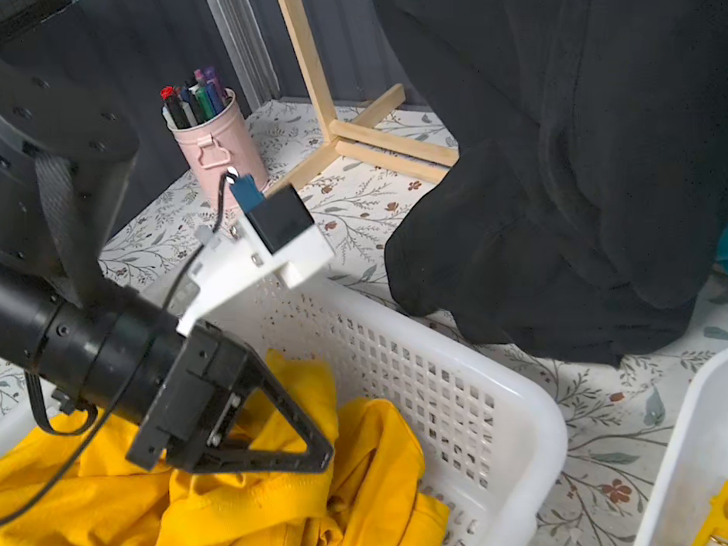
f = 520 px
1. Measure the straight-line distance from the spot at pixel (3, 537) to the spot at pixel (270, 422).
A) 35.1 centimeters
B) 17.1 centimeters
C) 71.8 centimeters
B
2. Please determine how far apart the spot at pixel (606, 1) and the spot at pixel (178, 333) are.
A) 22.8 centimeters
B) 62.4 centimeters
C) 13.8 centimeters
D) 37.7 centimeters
A
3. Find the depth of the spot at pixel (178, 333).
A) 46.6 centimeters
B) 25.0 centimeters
B
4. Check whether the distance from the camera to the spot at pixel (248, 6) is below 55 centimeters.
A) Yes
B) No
B
